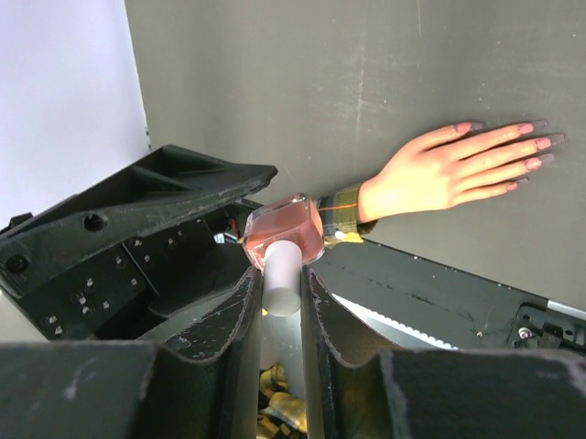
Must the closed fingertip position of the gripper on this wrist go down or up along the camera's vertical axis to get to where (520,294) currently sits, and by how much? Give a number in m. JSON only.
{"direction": "down", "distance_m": 0.063}

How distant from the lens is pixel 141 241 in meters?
0.194

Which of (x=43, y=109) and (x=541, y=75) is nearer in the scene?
(x=541, y=75)

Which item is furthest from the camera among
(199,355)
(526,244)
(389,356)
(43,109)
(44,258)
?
(43,109)

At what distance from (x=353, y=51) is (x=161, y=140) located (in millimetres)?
489

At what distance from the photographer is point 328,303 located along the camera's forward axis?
10.1cm

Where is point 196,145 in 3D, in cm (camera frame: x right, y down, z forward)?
(-18.8, -14.9, 69.8)

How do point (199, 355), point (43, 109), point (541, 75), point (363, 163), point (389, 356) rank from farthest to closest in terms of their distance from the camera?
1. point (43, 109)
2. point (363, 163)
3. point (541, 75)
4. point (199, 355)
5. point (389, 356)

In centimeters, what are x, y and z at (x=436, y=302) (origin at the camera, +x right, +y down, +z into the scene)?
(19.3, 10.7, 48.1)

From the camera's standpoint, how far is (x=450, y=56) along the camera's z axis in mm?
371

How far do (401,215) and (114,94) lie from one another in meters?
0.668

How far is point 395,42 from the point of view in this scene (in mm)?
401

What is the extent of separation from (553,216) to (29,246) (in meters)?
0.434

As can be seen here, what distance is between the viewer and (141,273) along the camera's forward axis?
7.65 inches

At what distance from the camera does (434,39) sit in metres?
0.375

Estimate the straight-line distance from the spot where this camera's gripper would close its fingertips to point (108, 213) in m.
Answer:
0.081

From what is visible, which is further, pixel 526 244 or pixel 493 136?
pixel 526 244

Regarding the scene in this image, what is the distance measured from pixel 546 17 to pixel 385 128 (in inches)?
7.11

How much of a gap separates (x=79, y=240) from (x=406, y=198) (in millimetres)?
349

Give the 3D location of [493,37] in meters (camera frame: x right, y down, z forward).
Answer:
(0.194, -0.179, 0.342)

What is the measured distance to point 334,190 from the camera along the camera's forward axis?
0.526 m

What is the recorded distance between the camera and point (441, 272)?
0.462 meters

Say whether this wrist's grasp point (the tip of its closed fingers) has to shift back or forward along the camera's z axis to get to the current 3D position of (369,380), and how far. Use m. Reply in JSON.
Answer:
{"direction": "back", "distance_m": 0.111}

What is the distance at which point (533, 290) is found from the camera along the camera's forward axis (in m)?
0.400

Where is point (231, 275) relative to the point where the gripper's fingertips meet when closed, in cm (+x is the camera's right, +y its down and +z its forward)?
(-2.9, 0.8, 4.3)

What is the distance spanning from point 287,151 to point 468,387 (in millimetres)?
539

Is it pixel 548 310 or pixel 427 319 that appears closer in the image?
pixel 548 310
